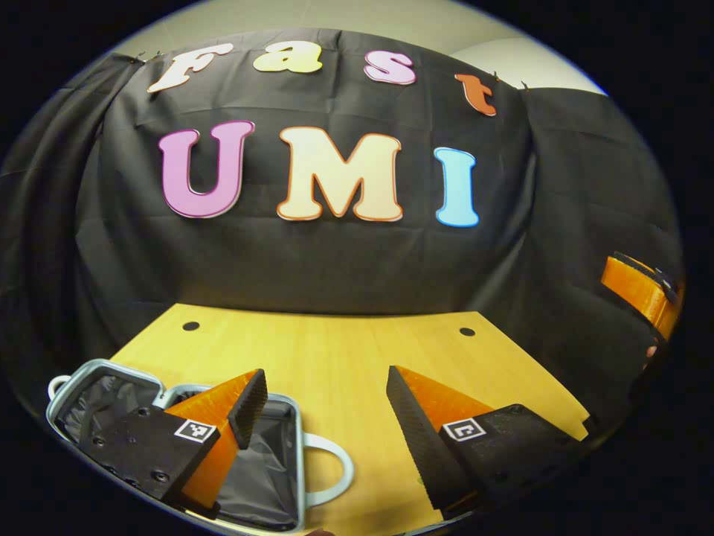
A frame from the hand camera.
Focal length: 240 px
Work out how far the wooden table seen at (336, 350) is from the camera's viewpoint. 55.6 centimeters.
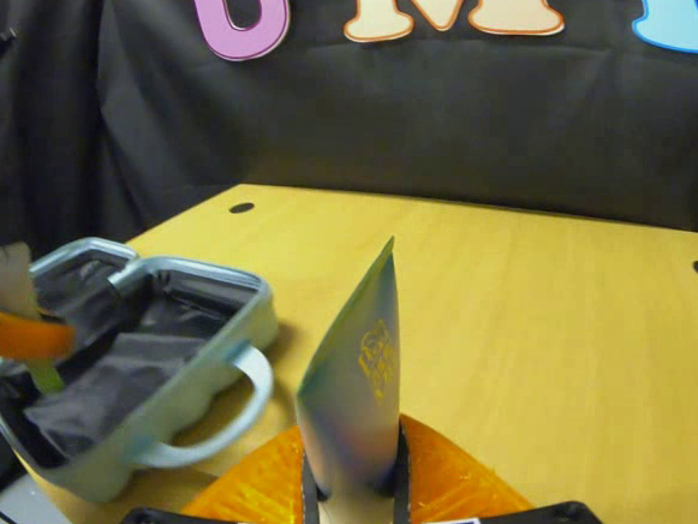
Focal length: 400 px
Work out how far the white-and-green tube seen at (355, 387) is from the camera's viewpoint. 8.9 centimeters.
